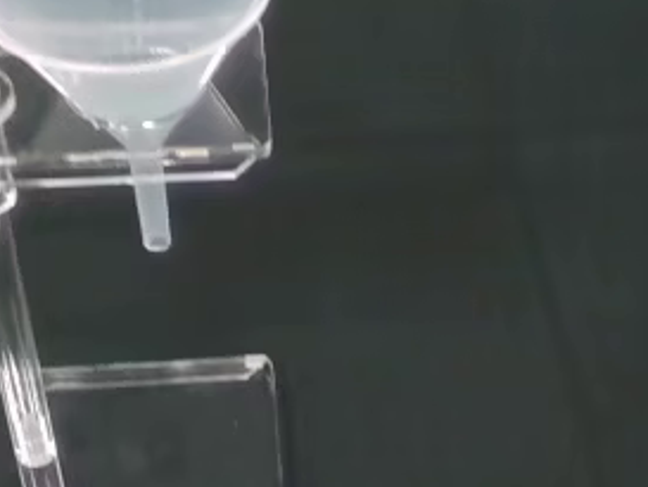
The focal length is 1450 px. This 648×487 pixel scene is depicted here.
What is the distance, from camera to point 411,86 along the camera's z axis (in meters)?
0.791

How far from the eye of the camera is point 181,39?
0.472 m

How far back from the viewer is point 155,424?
0.606 m

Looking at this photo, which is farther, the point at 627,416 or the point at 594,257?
the point at 594,257

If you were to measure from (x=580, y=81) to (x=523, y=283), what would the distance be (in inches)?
6.63

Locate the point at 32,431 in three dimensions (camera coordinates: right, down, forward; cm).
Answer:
(-11.5, 7.4, 57.0)

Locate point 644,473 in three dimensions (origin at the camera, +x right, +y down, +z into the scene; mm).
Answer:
(131, 95, 590)

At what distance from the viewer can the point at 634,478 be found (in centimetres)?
58.8

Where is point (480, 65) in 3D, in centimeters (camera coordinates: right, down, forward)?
(8.6, -9.8, 80.7)

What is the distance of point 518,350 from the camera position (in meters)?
0.641

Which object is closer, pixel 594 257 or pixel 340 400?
pixel 340 400

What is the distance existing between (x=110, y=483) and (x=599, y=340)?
8.89 inches

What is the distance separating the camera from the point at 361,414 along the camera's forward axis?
0.613 m

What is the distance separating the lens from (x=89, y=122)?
1.510 feet

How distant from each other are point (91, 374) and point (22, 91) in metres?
0.192

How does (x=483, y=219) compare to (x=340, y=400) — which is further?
(x=483, y=219)

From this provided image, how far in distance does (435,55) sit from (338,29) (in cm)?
5.9

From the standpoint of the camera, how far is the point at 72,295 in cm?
66.6

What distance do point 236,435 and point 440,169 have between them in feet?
0.666

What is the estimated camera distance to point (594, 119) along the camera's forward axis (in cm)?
77.1

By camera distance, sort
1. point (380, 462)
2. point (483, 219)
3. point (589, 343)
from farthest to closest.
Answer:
point (483, 219)
point (589, 343)
point (380, 462)

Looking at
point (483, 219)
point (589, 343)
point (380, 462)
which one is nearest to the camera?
point (380, 462)

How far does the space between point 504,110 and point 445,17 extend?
0.092 m
